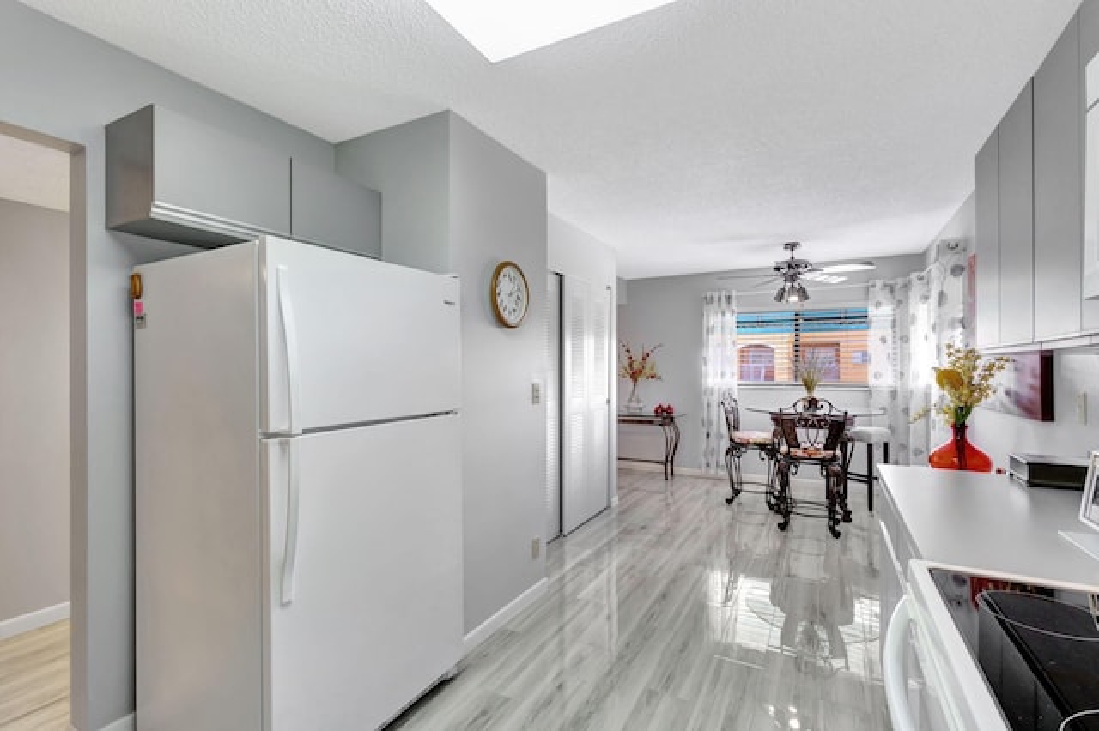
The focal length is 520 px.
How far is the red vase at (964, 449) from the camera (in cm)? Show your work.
Edge pixels: (927, 461), (992, 462)
Physical size: about 30.3 cm
Size in the image = sqrt((992 - 927)^2 + (462 - 461)^2) = 65 px
Depth = focal length * physical size / size in the image = 520 * 30.3 / 65 = 242.4 cm
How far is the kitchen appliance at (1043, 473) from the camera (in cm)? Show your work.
Edge pixels: (1007, 468), (1086, 474)
Physical size: about 27.2 cm
Size in the image = sqrt((1086 - 1007)^2 + (474 - 468)^2) = 79 px
Depth = focal length * physical size / size in the image = 520 * 27.2 / 79 = 179.0 cm
